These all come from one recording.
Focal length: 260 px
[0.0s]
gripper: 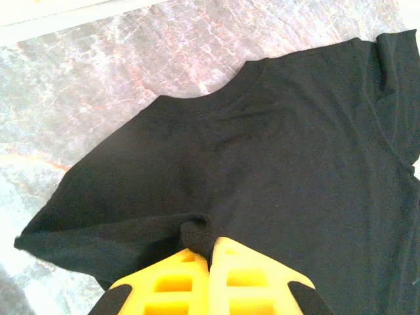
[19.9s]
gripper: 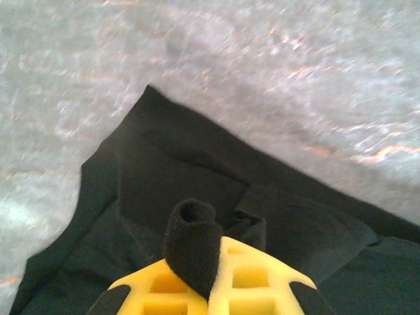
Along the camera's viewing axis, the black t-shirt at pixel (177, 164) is twenty-eight centimetres out.
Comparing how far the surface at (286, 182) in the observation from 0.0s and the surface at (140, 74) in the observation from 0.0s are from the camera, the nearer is the surface at (140, 74) in the observation from 0.0s.
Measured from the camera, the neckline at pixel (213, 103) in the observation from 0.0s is thirty-one centimetres away.
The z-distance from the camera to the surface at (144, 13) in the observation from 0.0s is twenty-nine centimetres.
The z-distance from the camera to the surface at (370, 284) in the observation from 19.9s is twenty-nine centimetres.
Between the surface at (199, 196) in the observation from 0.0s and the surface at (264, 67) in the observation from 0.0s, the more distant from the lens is the surface at (264, 67) in the observation from 0.0s.
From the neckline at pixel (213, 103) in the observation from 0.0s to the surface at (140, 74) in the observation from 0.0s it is nine centimetres.
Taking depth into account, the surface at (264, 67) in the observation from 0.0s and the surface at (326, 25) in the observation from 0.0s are fourteen centimetres apart.
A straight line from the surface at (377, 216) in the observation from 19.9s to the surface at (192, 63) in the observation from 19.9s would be twenty-seven centimetres long.
